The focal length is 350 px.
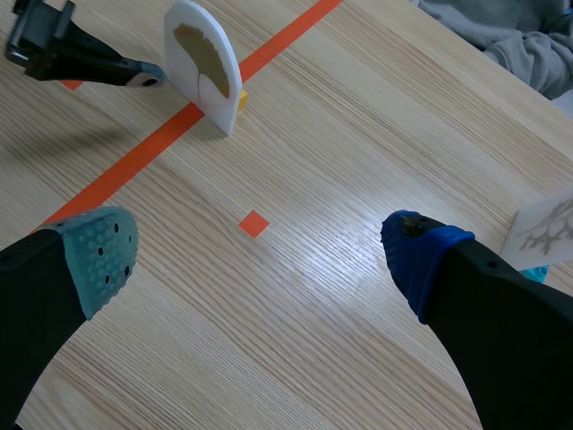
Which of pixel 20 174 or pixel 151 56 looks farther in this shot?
pixel 151 56

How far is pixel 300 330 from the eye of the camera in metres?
0.283

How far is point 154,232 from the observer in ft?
0.939

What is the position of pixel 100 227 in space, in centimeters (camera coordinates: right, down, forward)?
(-5.5, 0.4, 10.0)

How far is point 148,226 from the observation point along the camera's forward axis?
0.287 metres

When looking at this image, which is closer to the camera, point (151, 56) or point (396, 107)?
point (151, 56)

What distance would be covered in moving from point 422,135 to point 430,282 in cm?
33.0

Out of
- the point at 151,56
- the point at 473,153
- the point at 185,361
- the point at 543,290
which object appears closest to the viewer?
the point at 543,290

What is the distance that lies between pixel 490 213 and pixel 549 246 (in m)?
0.082

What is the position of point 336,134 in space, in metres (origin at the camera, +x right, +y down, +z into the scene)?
(0.046, -0.081, 0.364)

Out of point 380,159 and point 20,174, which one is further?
point 380,159

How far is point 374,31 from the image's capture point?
1.431 feet

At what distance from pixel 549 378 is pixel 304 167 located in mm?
291

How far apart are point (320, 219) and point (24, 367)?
0.866 feet

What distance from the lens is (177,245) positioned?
0.940 feet

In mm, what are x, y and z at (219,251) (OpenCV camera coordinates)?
(-60, 32, 293)

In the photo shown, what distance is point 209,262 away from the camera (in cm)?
28.7

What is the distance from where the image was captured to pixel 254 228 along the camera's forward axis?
0.307 m

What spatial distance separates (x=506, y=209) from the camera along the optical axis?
0.378 meters

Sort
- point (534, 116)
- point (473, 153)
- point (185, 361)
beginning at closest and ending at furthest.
point (185, 361)
point (473, 153)
point (534, 116)

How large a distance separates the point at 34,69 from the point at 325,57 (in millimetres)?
283

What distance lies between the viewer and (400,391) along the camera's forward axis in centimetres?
28.3

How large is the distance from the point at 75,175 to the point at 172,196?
0.080 meters
